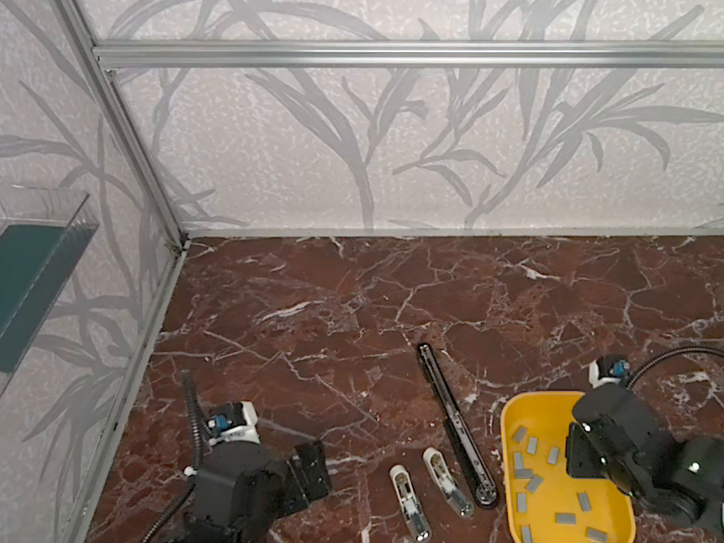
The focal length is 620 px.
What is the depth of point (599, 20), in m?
0.953
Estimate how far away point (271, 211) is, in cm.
124.2
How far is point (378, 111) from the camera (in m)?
1.071
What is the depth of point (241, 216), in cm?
124.9
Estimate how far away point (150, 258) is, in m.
1.207
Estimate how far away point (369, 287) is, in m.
1.156
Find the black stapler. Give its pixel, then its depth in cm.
(466, 450), 91.7 cm
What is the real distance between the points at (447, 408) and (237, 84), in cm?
63.0
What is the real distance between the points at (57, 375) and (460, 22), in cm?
80.5
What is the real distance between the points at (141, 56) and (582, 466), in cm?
87.4
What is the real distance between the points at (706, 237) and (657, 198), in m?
0.132
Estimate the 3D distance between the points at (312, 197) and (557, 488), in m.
0.707
